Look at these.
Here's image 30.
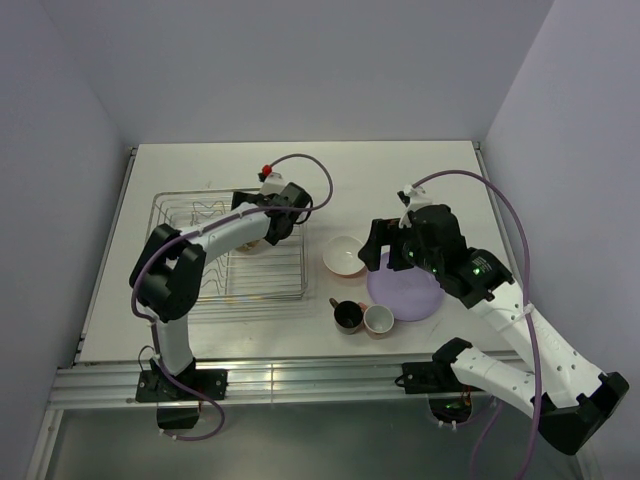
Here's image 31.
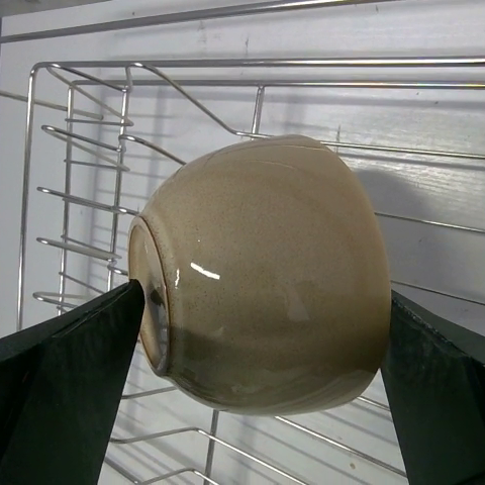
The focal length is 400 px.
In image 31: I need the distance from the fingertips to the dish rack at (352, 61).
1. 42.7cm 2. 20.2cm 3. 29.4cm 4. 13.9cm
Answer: 4
